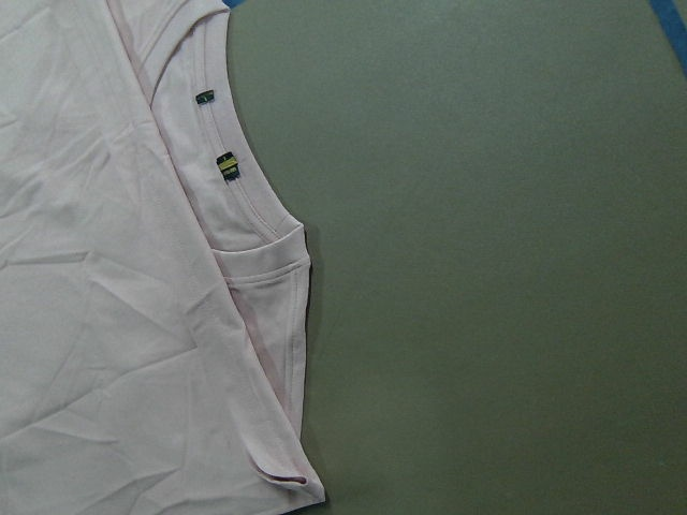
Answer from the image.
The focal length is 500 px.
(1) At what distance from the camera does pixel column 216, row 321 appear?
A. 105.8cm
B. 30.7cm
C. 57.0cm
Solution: B.
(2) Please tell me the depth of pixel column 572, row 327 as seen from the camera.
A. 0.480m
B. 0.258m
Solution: B.
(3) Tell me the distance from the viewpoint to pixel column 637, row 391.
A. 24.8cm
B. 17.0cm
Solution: A.
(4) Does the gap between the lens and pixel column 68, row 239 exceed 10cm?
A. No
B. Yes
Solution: B.
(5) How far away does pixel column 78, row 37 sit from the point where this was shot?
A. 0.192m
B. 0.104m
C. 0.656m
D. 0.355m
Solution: D.
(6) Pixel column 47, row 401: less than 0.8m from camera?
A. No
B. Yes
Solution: B.
